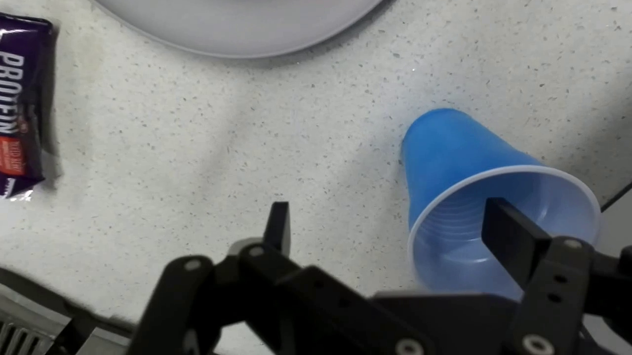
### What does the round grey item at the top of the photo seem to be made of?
Smooth plastic or ceramic

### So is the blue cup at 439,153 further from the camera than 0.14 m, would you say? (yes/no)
Yes.

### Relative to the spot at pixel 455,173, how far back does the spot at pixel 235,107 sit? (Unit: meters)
The camera's distance to the spot at pixel 235,107 is greater than its distance to the spot at pixel 455,173 by 0.099 m.

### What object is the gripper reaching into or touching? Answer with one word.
Cup

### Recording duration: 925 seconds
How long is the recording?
925 seconds

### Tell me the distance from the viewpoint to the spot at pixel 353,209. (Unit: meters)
In camera coordinates, the spot at pixel 353,209 has a depth of 0.316 m.

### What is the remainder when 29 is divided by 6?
The remainder is 5, since 6 times 4 is 24.

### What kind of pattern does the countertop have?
The pale countertop is covered in small dark speckles.

